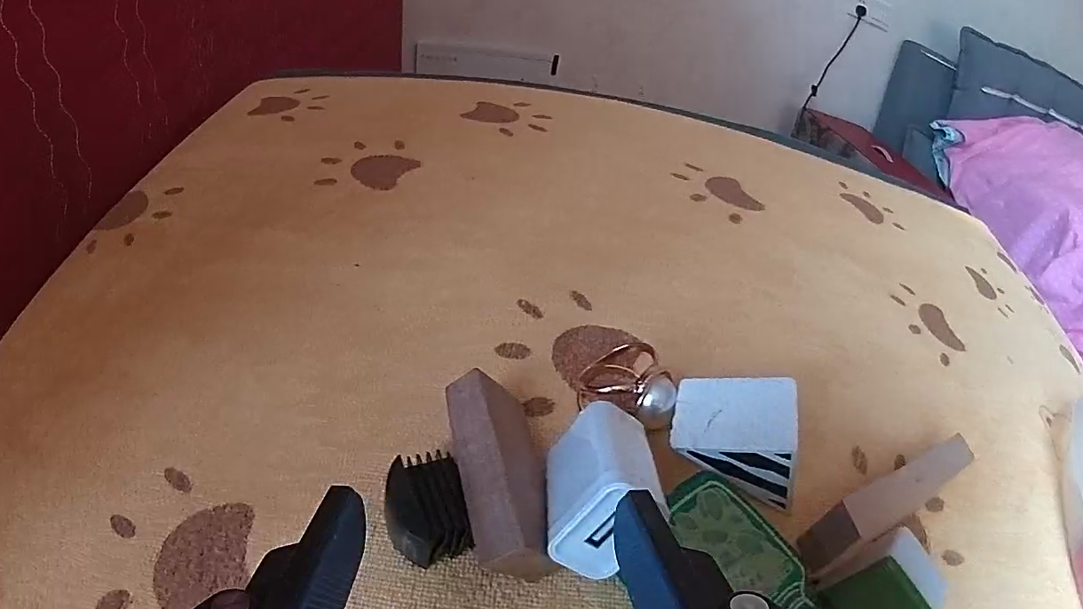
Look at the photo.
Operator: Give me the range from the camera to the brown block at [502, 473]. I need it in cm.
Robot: 14.1 cm.
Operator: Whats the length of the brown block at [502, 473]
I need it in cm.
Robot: I'd guess 6.3 cm.
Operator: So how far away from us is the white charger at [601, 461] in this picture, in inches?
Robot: Roughly 5.3 in from the viewpoint.
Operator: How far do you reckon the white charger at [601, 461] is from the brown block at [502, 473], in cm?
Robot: Best guess: 2.6 cm.
